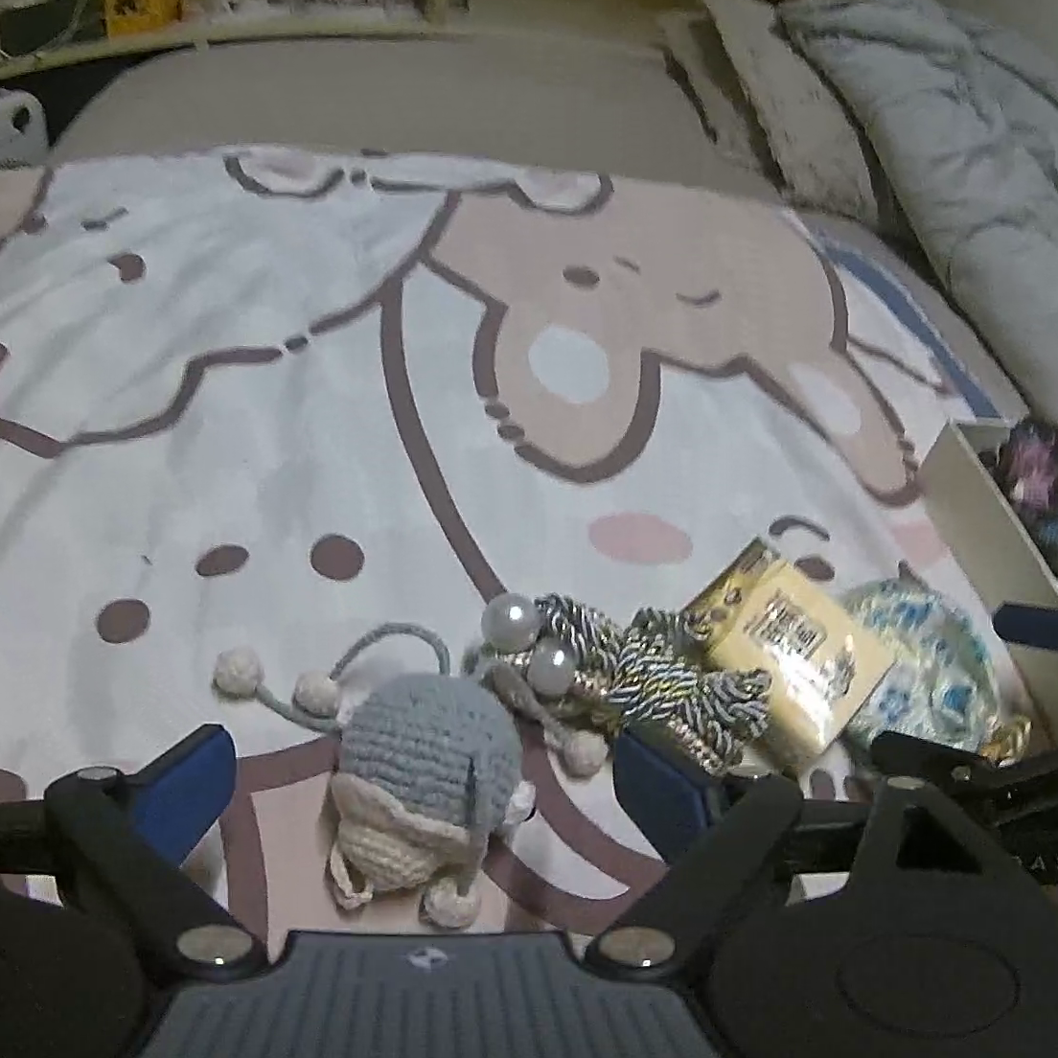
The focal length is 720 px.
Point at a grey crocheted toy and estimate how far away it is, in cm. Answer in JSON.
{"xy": [429, 759], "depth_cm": 17.3}
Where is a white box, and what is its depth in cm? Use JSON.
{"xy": [967, 513], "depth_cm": 29.2}
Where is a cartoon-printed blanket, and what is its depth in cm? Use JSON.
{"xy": [152, 418], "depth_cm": 29.7}
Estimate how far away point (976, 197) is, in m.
0.477
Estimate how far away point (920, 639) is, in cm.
24.1
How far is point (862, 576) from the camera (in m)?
0.288
